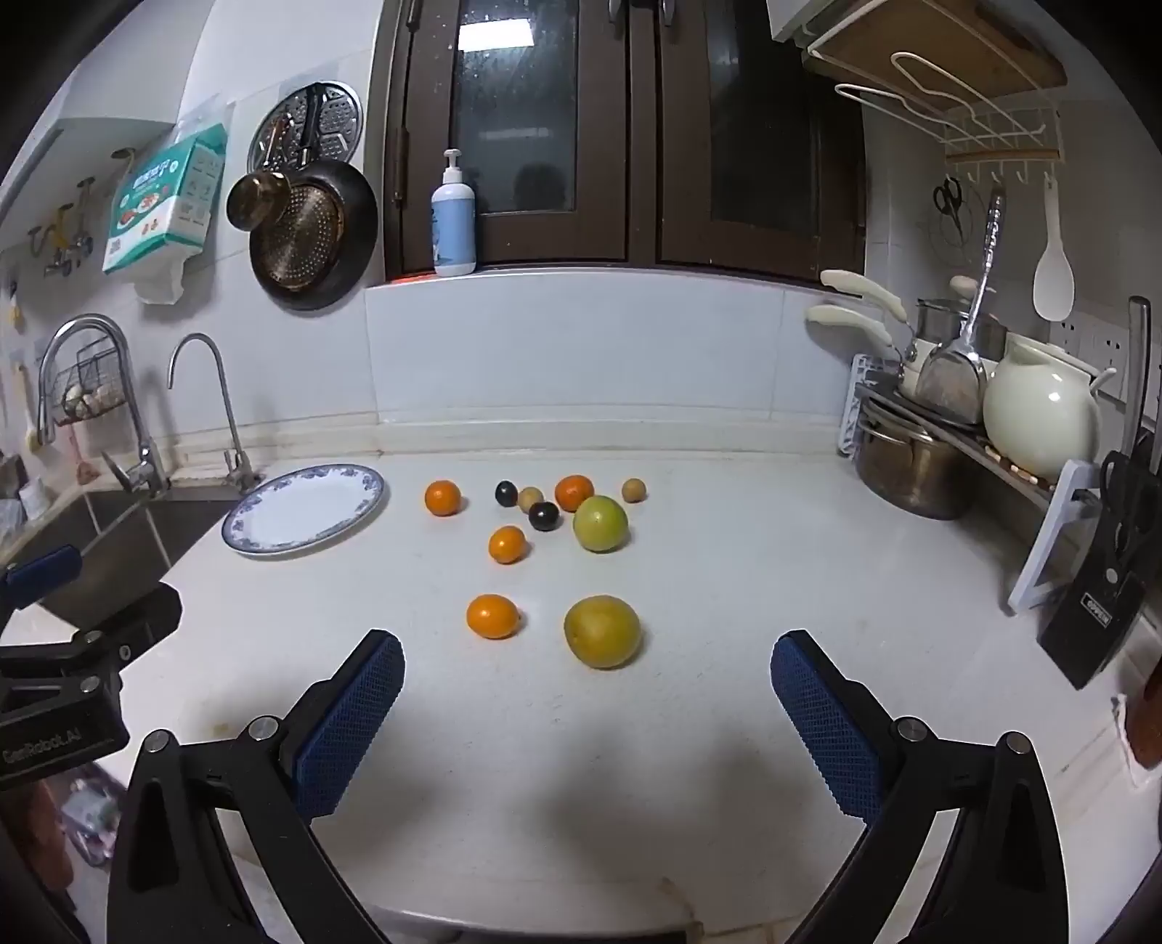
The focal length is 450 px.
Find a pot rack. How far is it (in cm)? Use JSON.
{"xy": [945, 436], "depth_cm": 39.5}
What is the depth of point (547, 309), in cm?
55.7
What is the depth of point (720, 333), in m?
0.575
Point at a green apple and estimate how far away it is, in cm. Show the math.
Pixel: (601, 523)
Opposite edges: (591, 496), (610, 552)
Span in pixels = sqrt((610 - 591)**2 + (552 - 496)**2) = 59 px
Physical span ~ 5.3 cm
Distance from the camera = focal length * physical span / span in pixels = 450 * 5.3 / 59 = 40.4 cm
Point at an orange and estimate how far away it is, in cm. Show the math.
Pixel: (492, 616)
Opposite edges: (465, 617), (523, 617)
Span in pixels = 523 - 465 = 58 px
Physical span ~ 4.2 cm
Distance from the camera = focal length * physical span / span in pixels = 450 * 4.2 / 58 = 32.6 cm
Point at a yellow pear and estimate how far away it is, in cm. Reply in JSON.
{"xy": [601, 630], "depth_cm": 27.3}
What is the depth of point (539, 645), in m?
0.312
